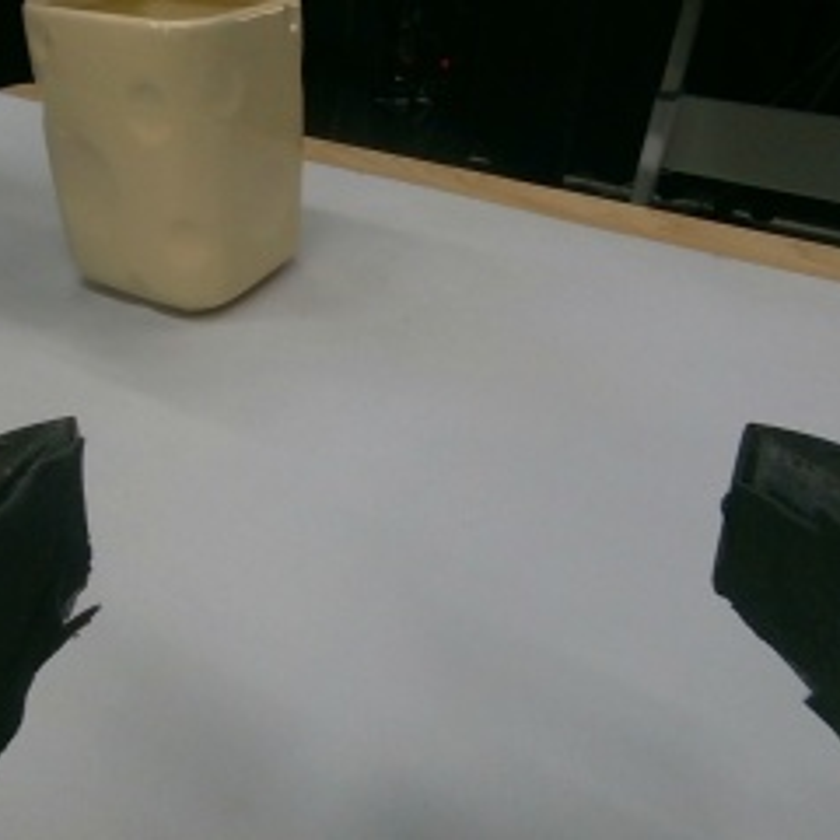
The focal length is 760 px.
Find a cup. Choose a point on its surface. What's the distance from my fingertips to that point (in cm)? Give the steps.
Where the fingertips would meet: pixel (384, 464), depth ≈ 11.2 cm
Cup: pixel (169, 75), depth ≈ 24.9 cm
Ahead = object depth − fingertip depth = 24.9 − 11.2 = 13.7 cm
Right of the fingertips ≈ -5.9 cm
Down from the fingertips ≈ -12.0 cm
Straight-line distance = √(ahead² + right² + down²) = √(13.7² + (-5.9)² + (-12.0)²) = 19.1 cm
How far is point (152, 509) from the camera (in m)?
0.22
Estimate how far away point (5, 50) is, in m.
0.89
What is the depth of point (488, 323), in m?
0.31
